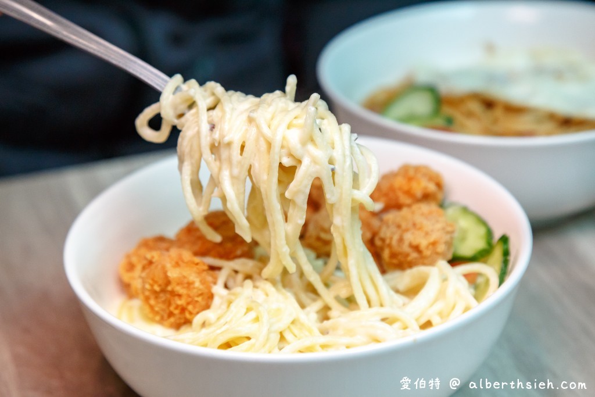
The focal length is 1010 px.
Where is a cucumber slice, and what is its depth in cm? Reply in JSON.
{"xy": [497, 264], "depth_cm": 44.4}
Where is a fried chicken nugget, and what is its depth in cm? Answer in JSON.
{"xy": [414, 237], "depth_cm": 45.0}
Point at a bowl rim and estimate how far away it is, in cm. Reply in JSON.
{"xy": [298, 357], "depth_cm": 36.4}
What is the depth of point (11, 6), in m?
0.439
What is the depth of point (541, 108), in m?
0.583
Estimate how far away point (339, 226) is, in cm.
42.0
